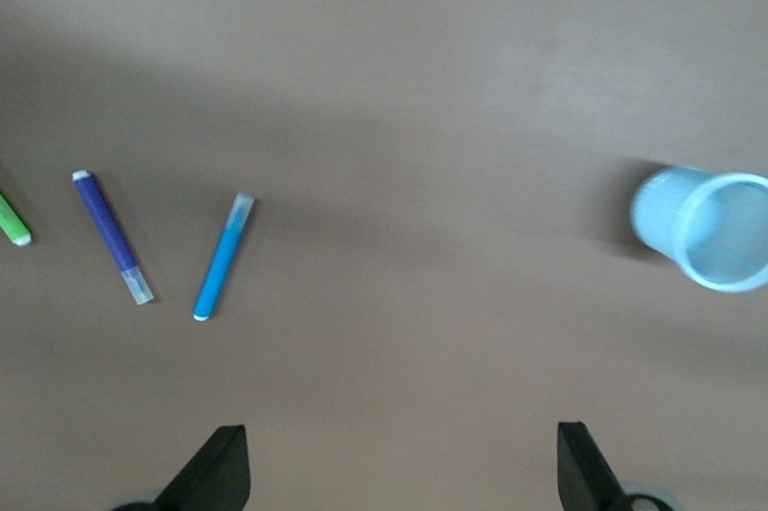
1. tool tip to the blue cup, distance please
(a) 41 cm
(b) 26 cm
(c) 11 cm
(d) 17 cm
a
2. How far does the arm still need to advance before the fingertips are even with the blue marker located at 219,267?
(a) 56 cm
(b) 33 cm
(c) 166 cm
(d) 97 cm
b
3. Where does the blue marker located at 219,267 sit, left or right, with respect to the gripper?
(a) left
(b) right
a
